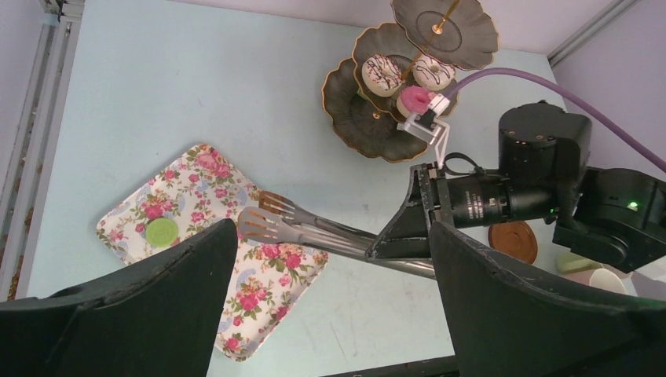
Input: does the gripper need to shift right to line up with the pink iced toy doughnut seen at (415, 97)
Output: Yes.
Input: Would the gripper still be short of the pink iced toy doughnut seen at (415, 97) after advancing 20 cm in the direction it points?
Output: Yes.
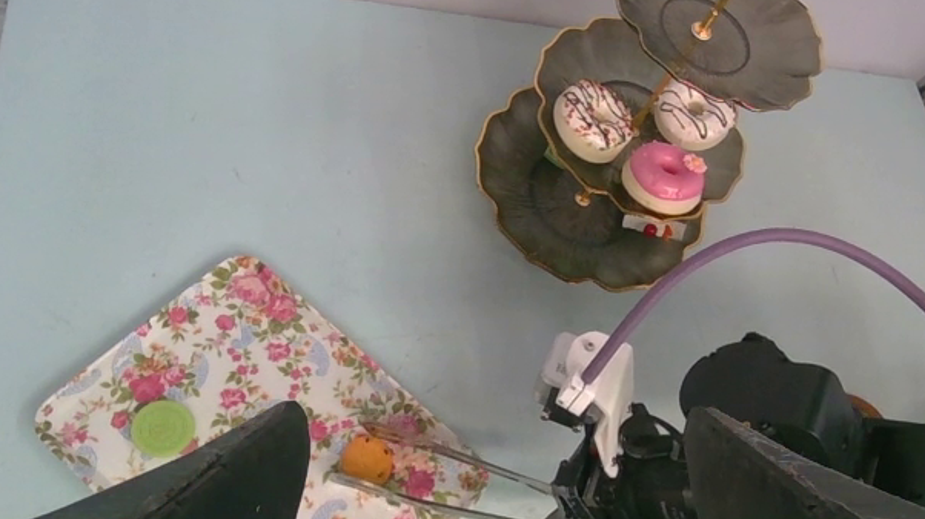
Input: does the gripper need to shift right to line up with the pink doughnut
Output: Yes.
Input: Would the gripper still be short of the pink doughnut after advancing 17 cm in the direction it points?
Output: Yes.
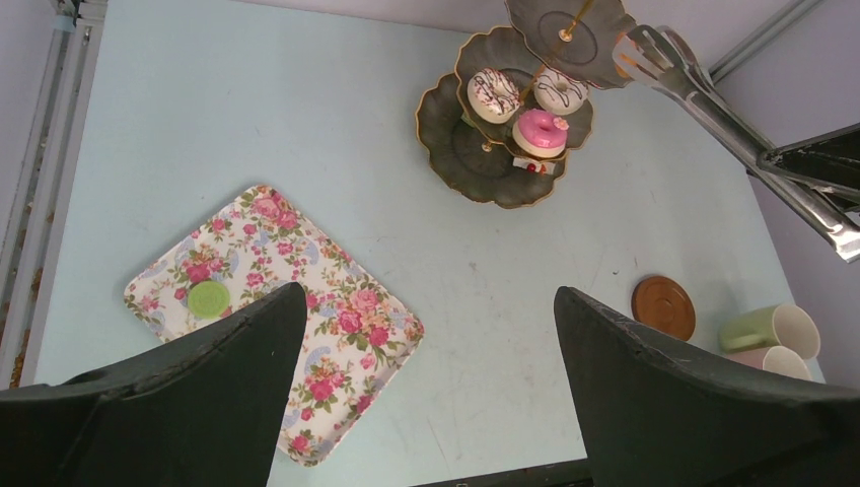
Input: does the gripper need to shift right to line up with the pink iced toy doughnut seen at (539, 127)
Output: Yes.
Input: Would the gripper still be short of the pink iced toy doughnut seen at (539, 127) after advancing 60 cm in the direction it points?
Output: No.
